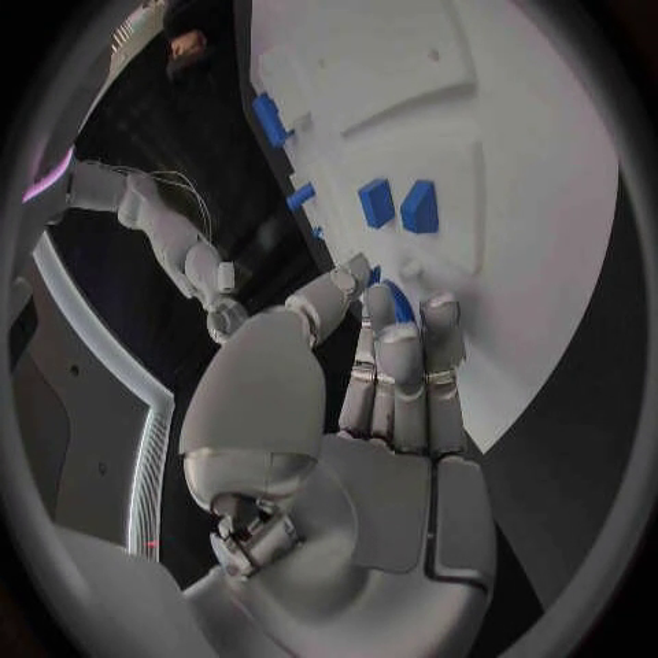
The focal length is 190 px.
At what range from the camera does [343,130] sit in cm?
10.5

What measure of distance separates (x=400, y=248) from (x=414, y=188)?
0.07m

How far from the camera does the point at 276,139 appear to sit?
19.0 centimetres

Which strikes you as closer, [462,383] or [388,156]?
[388,156]

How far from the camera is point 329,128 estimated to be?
12.7 centimetres

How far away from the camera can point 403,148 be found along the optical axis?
2.85 inches

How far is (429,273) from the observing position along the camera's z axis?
12.0 cm

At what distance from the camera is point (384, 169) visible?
95mm

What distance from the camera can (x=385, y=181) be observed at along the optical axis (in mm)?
98

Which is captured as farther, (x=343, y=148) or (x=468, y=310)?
(x=343, y=148)

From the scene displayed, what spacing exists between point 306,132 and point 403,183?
15.7 centimetres

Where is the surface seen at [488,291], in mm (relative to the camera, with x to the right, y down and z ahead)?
(84, -16, 76)

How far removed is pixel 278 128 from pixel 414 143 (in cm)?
20.9

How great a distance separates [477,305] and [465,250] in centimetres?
3.4

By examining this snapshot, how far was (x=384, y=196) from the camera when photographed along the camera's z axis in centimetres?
10.1

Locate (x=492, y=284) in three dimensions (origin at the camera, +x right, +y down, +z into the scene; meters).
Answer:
(0.082, -0.018, 0.072)

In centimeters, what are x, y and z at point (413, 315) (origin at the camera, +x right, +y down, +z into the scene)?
(8.0, -1.1, 17.0)

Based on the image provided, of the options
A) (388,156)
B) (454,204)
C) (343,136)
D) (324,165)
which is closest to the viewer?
(454,204)

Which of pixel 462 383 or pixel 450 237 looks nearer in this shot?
pixel 450 237

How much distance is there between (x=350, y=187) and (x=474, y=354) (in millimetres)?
155

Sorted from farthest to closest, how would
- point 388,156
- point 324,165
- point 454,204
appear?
1. point 324,165
2. point 388,156
3. point 454,204

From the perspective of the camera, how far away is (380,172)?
100mm
